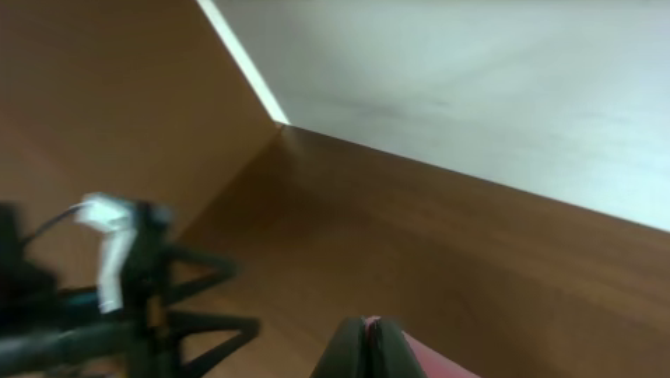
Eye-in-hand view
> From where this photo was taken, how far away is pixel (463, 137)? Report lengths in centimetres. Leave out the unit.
76.3
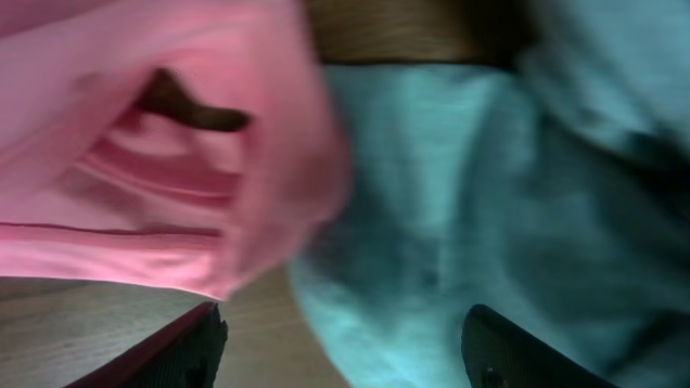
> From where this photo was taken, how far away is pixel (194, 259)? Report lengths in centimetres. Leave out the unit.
11.4
